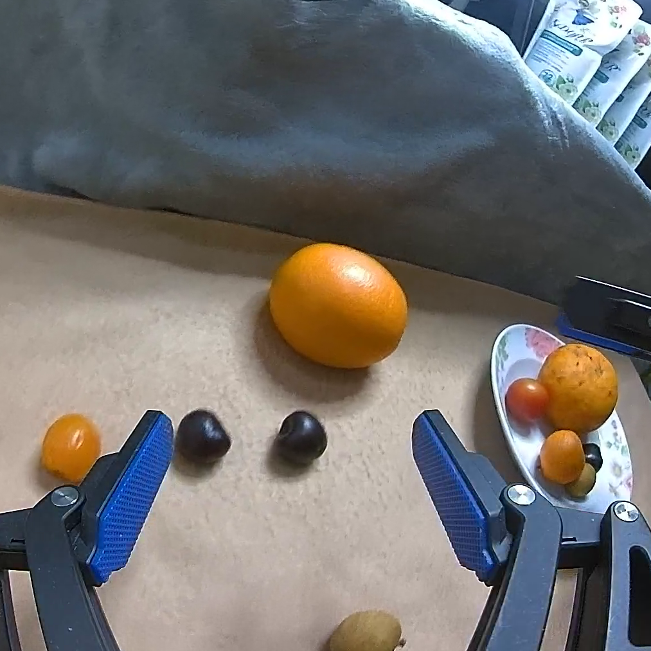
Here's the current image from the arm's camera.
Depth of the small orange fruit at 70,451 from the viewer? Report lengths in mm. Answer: Close to 130 mm.
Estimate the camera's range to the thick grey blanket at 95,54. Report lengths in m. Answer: That's 0.161 m.
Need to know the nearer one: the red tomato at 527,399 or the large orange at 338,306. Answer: Pretty sure it's the large orange.
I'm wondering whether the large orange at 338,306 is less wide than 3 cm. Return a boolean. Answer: False
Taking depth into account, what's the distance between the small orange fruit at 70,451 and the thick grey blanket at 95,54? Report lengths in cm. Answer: It's about 19.7 cm.
